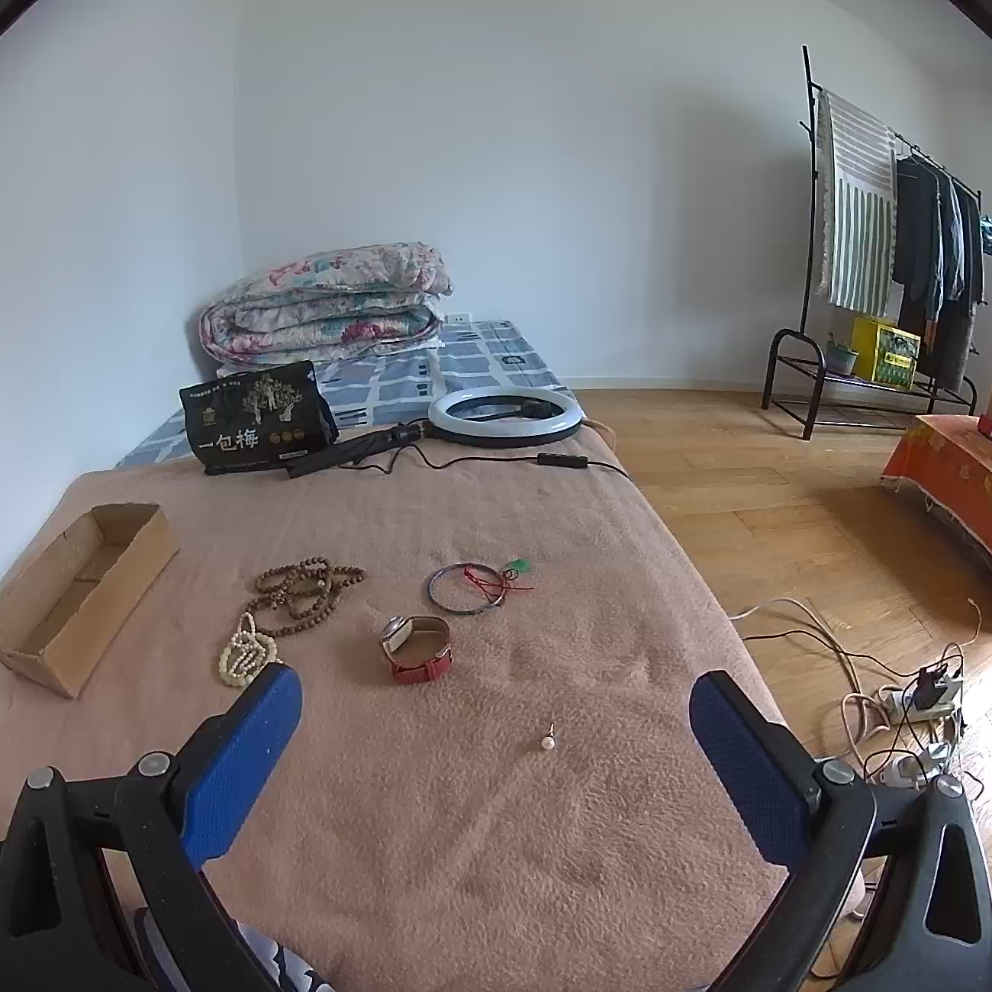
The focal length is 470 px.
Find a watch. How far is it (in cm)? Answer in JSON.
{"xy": [413, 642], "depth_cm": 38.0}
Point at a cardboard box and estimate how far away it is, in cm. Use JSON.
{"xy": [112, 549], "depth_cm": 49.1}
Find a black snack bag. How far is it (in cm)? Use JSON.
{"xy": [248, 421], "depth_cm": 62.5}
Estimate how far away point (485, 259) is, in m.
1.557
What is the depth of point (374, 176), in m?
1.316
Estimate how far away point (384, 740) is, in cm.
30.4
